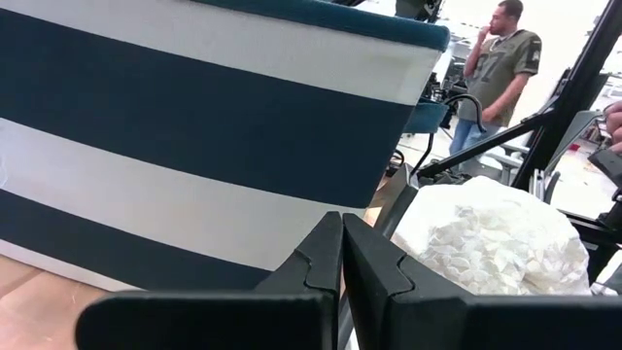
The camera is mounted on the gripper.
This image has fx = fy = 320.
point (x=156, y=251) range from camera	24.6cm
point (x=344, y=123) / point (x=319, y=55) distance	3.8cm
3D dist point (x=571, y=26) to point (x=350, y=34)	346.9cm
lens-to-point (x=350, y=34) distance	15.0cm
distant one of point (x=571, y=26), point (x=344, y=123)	point (x=571, y=26)
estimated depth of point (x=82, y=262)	27.4cm
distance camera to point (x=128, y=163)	20.0cm
